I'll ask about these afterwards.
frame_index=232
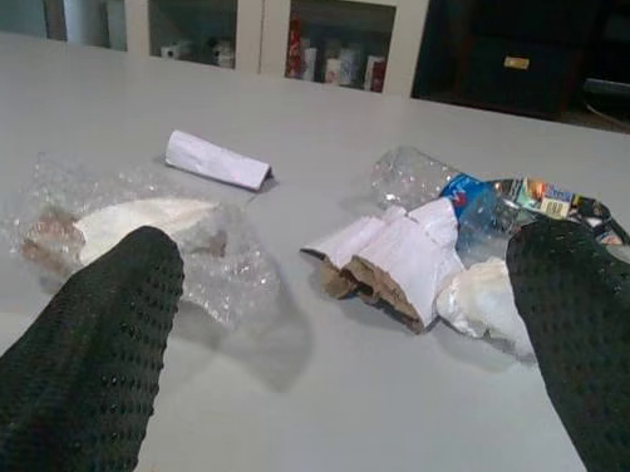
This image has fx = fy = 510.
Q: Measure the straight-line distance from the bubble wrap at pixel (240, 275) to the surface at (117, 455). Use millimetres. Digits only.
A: 180
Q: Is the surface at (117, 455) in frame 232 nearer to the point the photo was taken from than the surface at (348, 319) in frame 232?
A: yes
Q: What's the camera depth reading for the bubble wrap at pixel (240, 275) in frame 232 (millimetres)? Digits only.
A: 250
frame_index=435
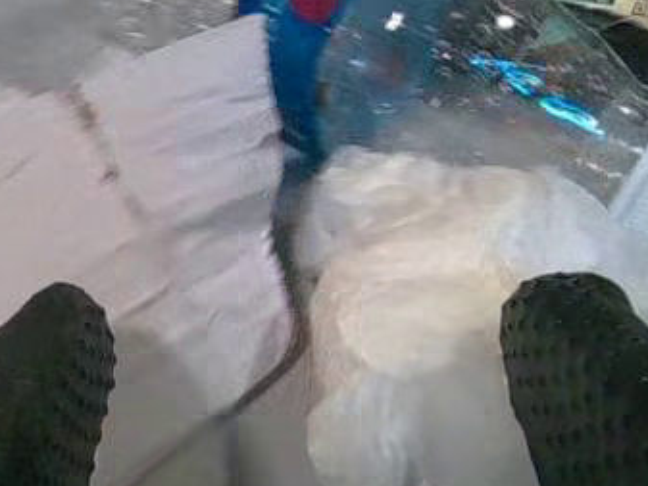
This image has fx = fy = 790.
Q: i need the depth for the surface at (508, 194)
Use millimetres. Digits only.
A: 127
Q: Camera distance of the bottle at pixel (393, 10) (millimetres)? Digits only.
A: 143
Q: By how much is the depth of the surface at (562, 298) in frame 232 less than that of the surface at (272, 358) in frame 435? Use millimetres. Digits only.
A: 43
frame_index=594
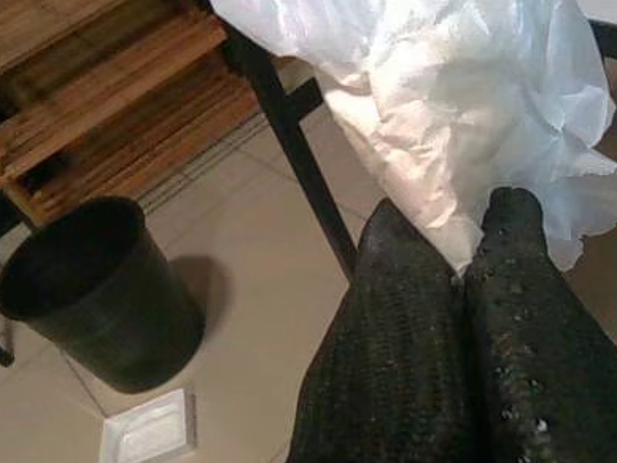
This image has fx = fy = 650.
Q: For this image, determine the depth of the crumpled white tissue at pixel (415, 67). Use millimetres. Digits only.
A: 78
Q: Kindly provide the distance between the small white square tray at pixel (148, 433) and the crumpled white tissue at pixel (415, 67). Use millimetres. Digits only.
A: 1054
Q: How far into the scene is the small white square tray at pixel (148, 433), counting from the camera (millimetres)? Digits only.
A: 1047
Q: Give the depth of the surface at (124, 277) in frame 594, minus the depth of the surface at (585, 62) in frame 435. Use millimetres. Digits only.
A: 829
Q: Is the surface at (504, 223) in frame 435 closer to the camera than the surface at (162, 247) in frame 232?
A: no
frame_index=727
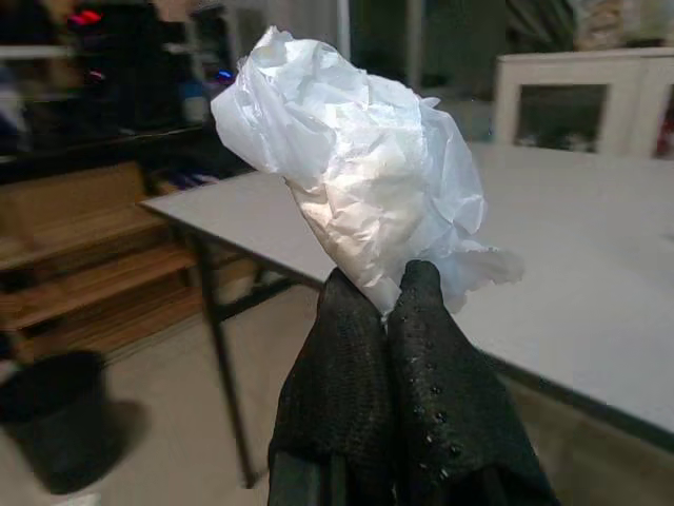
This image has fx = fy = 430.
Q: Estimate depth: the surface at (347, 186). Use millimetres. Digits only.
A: 88
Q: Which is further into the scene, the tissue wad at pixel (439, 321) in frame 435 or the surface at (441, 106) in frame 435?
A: surface at (441, 106) in frame 435
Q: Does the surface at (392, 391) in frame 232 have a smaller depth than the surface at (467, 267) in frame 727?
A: no
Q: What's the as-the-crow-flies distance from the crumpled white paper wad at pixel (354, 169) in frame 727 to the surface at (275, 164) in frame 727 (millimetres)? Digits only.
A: 17
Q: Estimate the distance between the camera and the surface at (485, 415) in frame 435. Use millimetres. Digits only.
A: 109
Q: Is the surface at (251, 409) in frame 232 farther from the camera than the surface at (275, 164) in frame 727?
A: yes
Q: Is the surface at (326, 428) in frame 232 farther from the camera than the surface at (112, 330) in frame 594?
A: no
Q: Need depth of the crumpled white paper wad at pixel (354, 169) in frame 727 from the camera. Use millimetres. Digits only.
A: 89
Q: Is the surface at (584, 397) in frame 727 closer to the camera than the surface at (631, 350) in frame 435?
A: no
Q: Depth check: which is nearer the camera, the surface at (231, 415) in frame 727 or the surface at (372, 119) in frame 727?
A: surface at (372, 119) in frame 727
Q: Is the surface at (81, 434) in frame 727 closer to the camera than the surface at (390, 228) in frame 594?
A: no
